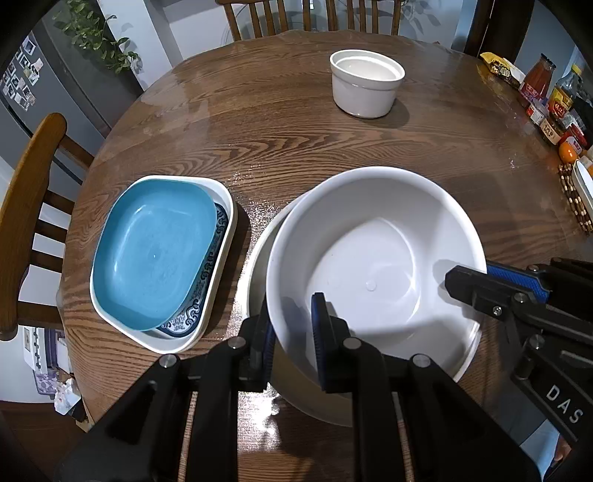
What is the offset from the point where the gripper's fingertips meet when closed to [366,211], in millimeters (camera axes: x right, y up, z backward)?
(42, 53, -1)

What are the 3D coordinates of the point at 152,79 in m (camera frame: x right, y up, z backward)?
(-0.809, 0.906, -0.821)

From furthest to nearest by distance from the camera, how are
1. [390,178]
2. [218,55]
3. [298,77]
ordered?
[218,55] > [298,77] > [390,178]

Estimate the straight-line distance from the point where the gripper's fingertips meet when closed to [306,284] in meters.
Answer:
0.011

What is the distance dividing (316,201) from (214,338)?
0.422ft

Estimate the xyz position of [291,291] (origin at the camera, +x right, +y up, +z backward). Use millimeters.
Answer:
(-3, -25, -112)

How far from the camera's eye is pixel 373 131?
22.1 cm

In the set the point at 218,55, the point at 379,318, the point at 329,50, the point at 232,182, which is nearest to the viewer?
the point at 379,318

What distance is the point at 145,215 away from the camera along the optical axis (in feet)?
0.600

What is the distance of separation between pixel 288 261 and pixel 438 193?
8.7cm

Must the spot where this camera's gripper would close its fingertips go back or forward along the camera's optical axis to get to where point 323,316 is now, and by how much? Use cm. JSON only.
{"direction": "back", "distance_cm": 3.4}

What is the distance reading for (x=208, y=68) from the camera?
1.051 feet

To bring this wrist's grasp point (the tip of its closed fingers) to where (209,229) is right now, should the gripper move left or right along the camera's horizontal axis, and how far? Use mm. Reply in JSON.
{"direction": "left", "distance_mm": 66}

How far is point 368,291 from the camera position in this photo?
13.6cm

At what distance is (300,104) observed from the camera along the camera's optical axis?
245 mm

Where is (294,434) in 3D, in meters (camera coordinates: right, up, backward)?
(-0.003, -0.144, -0.126)

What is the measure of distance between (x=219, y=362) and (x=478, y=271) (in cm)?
12.4

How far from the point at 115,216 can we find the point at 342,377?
230 mm

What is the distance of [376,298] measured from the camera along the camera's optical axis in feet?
0.445

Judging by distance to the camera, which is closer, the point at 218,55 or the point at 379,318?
the point at 379,318

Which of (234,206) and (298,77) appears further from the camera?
(298,77)

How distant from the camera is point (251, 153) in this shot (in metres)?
0.218

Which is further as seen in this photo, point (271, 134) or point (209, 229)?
point (271, 134)

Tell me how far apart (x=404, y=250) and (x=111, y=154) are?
1.389 ft

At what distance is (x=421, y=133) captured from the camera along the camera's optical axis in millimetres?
219

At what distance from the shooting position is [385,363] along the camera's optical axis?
0.213 feet

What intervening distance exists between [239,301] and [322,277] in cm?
7.1
